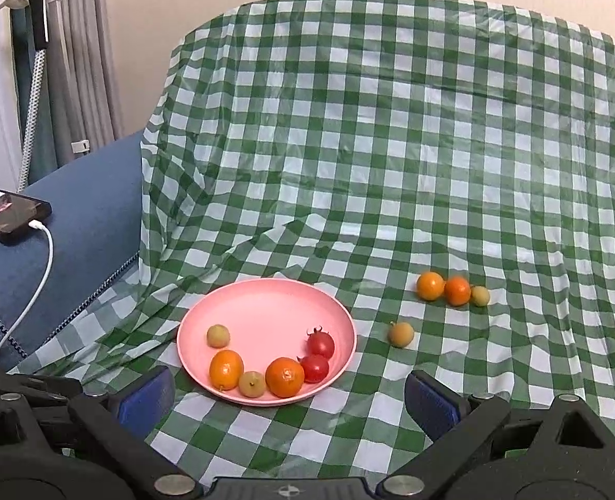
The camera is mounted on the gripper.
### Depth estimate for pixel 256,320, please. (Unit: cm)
45.8 centimetres.

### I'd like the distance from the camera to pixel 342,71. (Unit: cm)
Approximately 68.4 centimetres.

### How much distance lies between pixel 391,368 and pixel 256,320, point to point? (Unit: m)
I'd say 0.168 metres.

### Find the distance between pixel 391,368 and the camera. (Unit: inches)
Around 15.7 inches.

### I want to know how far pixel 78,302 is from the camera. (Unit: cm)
Maybe 41.7 centimetres.

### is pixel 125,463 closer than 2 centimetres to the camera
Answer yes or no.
no

